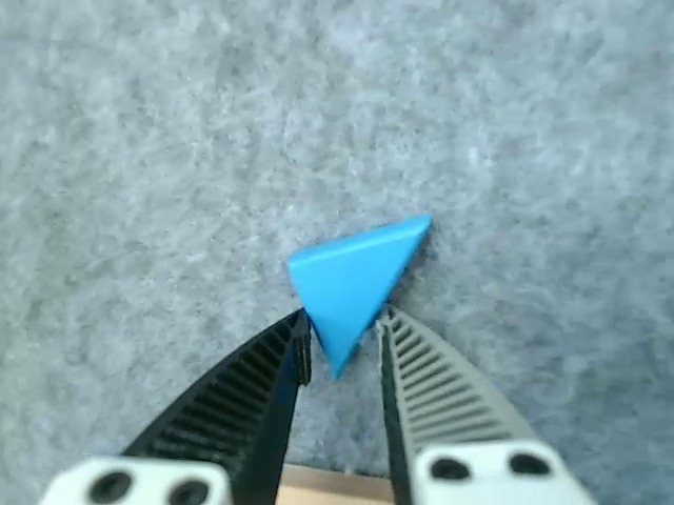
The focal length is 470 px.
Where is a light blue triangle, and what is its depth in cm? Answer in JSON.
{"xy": [344, 278], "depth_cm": 10.8}
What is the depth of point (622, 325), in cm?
11.0
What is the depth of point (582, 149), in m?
0.101
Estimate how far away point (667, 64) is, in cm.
9.5
